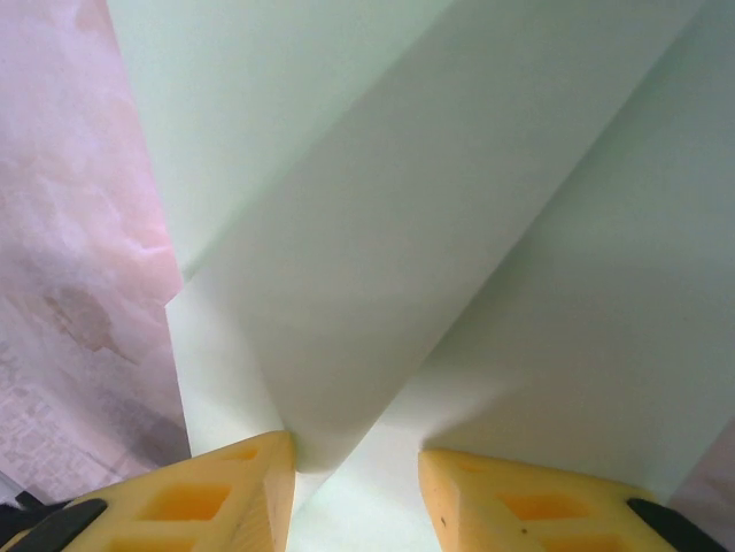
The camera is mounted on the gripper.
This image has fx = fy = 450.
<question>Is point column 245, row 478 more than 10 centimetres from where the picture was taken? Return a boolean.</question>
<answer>false</answer>
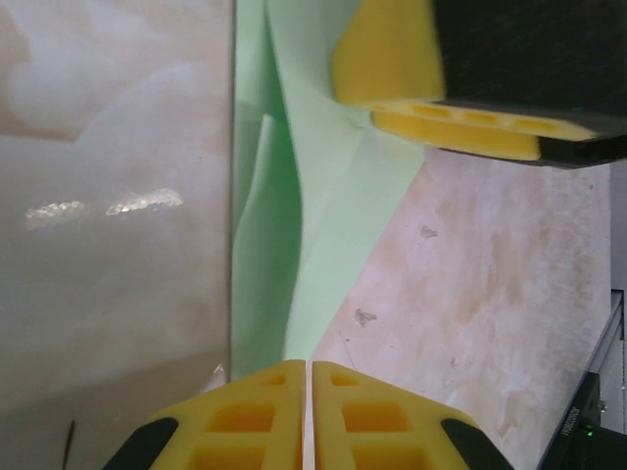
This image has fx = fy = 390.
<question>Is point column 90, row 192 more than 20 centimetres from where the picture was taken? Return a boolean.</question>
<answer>false</answer>
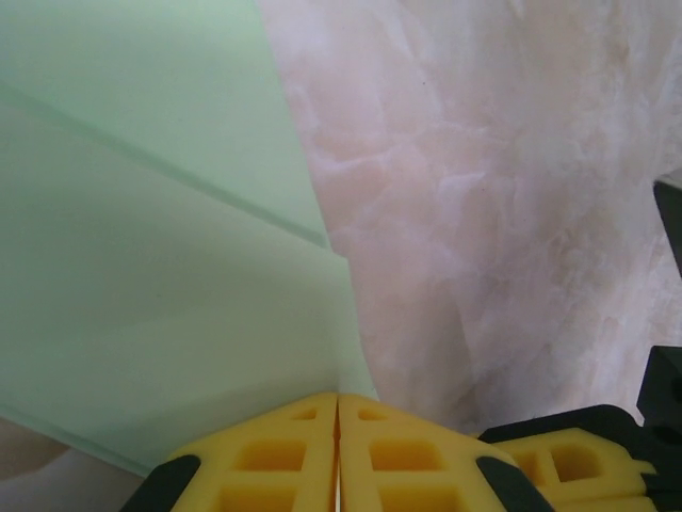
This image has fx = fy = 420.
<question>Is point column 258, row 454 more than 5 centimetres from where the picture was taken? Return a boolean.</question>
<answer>true</answer>
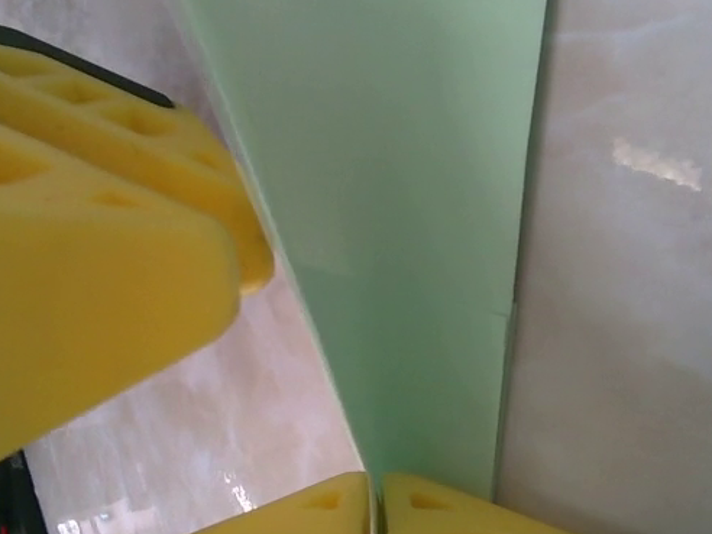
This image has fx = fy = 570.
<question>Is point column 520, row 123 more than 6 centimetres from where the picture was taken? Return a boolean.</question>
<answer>true</answer>
